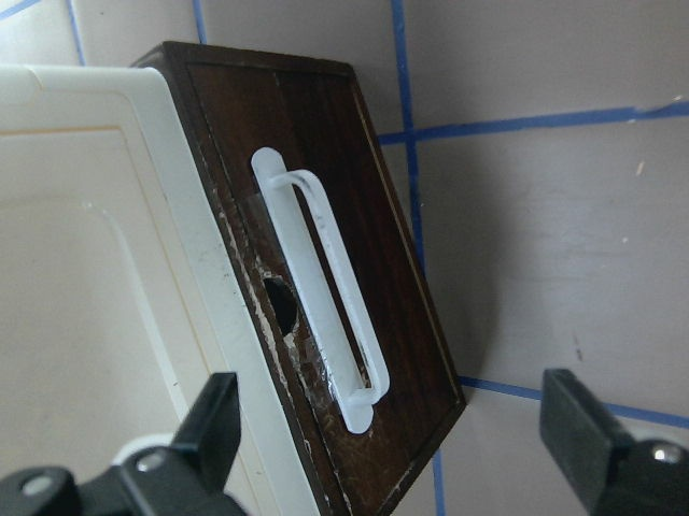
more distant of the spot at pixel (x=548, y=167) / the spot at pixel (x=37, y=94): the spot at pixel (x=548, y=167)
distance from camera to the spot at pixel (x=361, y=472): 34.6 centimeters
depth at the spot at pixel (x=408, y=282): 44.6 centimeters
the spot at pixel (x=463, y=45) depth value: 39.7 centimeters
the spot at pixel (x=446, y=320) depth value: 47.2 centimeters
